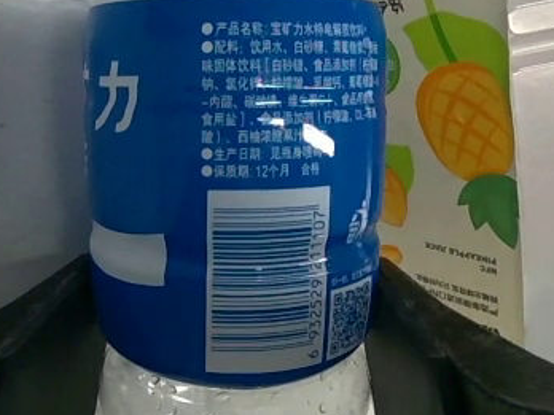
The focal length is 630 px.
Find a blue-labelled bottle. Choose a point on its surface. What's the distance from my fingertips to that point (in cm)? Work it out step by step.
Where the fingertips would meet: pixel (237, 270), depth ≈ 14.9 cm
Blue-labelled bottle: pixel (234, 118), depth ≈ 10.0 cm
Ahead = object depth - fingertip depth = 10.0 - 14.9 = -4.9 cm
Right of the fingertips ≈ 0.1 cm
Down from the fingertips ≈ -3.0 cm
Total distance = √(ahead² + right² + down²) = √((-4.9)² + 0.1² + (-3.0)²) = 5.7 cm
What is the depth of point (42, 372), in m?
0.101
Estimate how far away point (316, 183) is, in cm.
10.5
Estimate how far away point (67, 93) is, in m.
0.138
